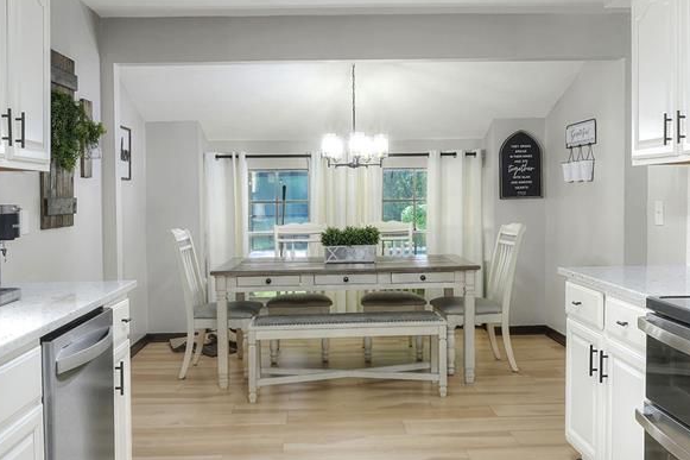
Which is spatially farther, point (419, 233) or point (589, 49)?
point (419, 233)

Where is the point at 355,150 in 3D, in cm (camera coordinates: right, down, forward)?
(8, -57, 557)

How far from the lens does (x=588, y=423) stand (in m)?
3.19

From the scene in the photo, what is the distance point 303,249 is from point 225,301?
1947mm

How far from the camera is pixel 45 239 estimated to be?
3855mm

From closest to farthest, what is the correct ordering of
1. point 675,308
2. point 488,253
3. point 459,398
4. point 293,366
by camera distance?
point 675,308, point 459,398, point 293,366, point 488,253

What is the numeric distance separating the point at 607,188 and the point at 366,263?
1763 millimetres

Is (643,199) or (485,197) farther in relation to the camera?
(485,197)

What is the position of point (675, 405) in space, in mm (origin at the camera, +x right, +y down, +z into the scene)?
(968, 515, 2207)

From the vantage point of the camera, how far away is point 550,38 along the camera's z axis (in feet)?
16.3

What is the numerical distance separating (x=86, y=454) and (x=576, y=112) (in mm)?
4735

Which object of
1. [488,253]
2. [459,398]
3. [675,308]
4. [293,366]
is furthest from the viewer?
[488,253]

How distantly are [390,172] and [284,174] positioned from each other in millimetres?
987

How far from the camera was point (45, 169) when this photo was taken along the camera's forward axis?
3.11 m

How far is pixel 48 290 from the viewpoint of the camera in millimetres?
2902

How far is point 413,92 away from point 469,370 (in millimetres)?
2535

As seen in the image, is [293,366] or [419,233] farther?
[419,233]

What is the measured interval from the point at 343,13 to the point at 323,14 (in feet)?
0.42

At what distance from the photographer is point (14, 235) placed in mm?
2615

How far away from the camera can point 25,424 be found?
2.02 meters

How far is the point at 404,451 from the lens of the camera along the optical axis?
12.2 feet

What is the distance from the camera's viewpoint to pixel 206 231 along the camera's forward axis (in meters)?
6.90

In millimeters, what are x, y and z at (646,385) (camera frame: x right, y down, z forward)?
(975, 503, 2437)
